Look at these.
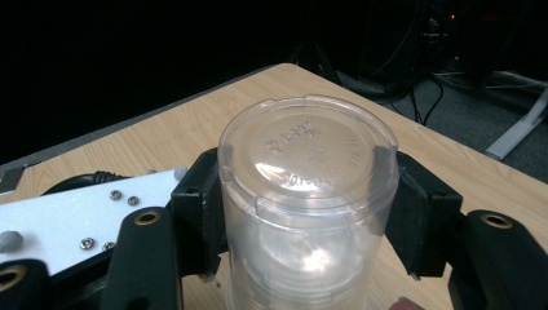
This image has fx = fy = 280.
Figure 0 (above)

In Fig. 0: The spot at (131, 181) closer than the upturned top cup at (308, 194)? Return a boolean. False
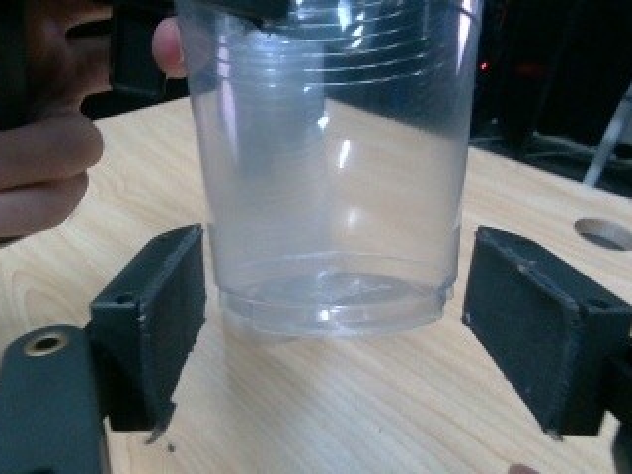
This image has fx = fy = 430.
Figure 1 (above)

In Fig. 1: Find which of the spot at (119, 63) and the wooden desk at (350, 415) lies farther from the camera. wooden desk at (350, 415)
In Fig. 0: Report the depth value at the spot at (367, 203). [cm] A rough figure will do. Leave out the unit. 7
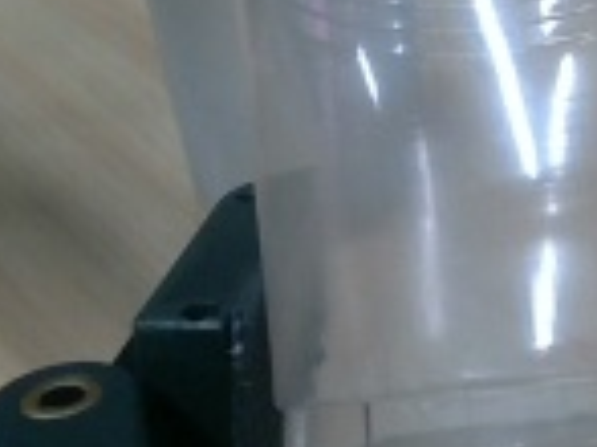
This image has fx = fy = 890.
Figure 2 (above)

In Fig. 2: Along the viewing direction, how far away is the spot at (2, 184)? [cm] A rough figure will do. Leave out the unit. 30
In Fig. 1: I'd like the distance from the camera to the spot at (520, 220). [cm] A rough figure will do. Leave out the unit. 40
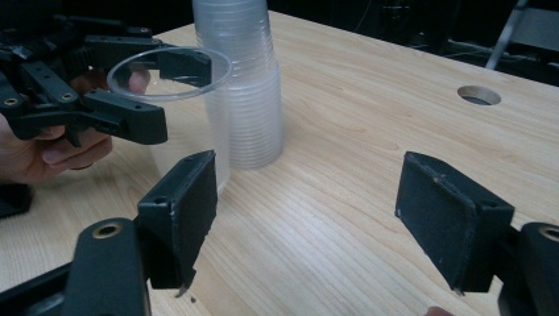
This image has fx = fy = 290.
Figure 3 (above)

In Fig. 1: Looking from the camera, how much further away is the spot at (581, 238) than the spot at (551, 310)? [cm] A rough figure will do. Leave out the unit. 31
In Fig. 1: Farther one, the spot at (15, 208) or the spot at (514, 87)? spot at (514, 87)
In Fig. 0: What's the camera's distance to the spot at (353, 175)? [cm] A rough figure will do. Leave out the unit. 7
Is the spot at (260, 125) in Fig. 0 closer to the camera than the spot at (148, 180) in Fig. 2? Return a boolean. True
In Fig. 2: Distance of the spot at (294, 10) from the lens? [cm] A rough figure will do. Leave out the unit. 7
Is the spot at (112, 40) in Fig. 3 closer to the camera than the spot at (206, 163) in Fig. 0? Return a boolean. False
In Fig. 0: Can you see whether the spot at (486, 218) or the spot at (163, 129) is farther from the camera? spot at (163, 129)
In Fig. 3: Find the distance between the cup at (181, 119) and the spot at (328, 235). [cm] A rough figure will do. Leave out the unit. 14
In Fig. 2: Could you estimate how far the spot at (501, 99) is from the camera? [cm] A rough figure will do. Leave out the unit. 6
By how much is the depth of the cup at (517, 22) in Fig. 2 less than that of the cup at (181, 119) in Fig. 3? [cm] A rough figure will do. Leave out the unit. 10
